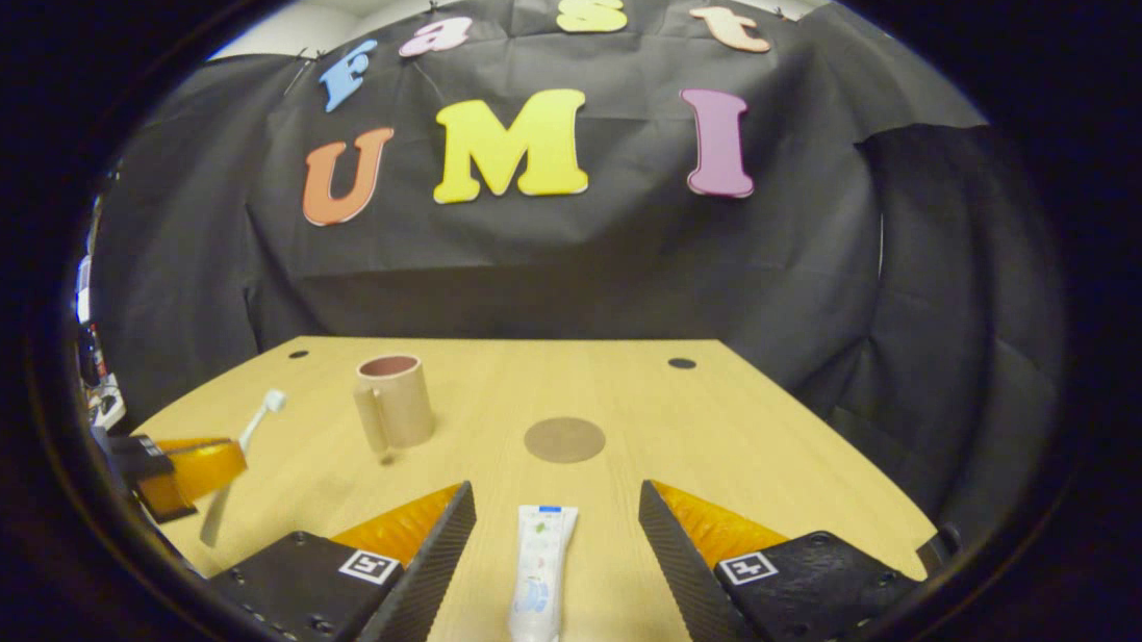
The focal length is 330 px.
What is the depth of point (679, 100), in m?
0.551
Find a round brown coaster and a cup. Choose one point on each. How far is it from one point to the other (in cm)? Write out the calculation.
Round brown coaster: pixel (564, 440), depth ≈ 35.8 cm
Cup: pixel (392, 401), depth ≈ 31.1 cm
Gap in the image plane ≈ 18.9 cm
Depth gap = 35.8 − 31.1 = 4.7 cm
Straight-line distance = √(gap in the image plane² + depth gap²) = √(18.9² + 4.7²) = 19.5 cm
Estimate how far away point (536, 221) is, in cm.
67.0
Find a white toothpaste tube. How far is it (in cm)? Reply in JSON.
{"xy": [540, 574], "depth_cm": 16.9}
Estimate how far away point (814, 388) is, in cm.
65.9
